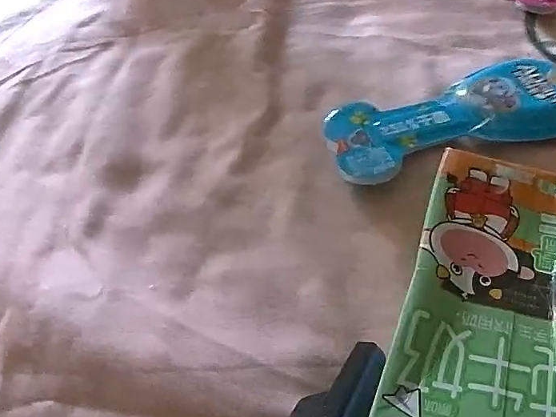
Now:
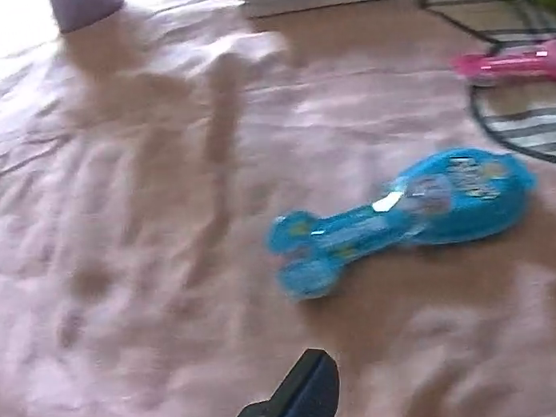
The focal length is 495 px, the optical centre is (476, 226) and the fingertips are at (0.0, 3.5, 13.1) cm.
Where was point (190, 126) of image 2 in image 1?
[241, 32]
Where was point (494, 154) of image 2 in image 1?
out of view
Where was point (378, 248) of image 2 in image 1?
[439, 141]
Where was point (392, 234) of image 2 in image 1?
[455, 128]
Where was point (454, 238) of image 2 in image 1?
[518, 137]
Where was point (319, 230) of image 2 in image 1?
[378, 122]
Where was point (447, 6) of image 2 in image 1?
out of view
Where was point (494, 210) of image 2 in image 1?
out of view
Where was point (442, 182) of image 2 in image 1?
[507, 83]
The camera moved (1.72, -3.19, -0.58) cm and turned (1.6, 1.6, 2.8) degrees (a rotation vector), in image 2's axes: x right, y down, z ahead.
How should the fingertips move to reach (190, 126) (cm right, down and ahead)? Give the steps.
Match in image 1: (241, 32)
Lens distortion: too large to triangulate
Depth by eye ~ 20.6 cm
Right of the camera ~ -13.8 cm
Down from the camera ~ -4.8 cm
Offset = (right, down, depth) - fingertips = (-13.8, -4.8, 20.6) - (0.0, 3.5, 13.1) = (-13.8, -8.3, 7.5) cm
Between the fingers? no
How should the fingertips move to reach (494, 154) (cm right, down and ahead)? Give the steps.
Match in image 1: out of view, so can't triangulate
Depth by eye ~ 20.1 cm
Right of the camera = (x - centre x) * depth / focal length = (494 - 476) * 20.1 / 495 = 0.7 cm
Down from the camera = (y - centre y) * depth / focal length = (154 - 226) * 20.1 / 495 = -2.9 cm
Offset = (right, down, depth) - fingertips = (0.7, -2.9, 20.1) - (0.0, 3.5, 13.1) = (0.7, -6.4, 7.0) cm
Between the fingers? no
